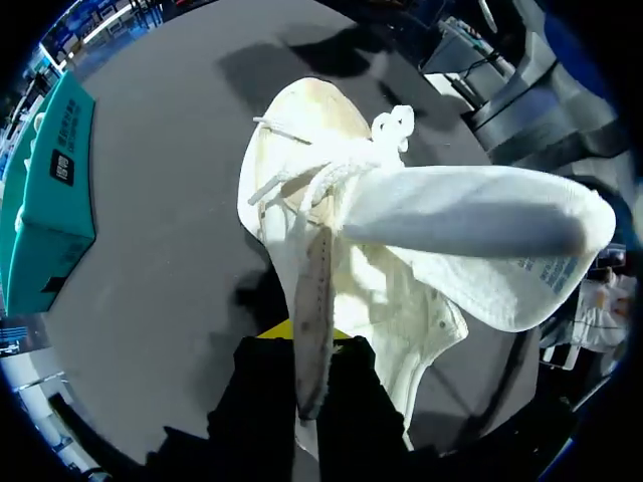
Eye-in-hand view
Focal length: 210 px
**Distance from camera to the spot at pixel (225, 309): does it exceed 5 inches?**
yes

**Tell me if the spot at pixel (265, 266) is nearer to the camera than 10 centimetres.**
no

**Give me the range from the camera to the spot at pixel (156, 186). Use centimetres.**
20.2 centimetres

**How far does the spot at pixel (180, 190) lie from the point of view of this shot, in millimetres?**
205 millimetres

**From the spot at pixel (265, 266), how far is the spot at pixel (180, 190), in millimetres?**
134 millimetres

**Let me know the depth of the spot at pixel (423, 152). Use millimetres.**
243 millimetres

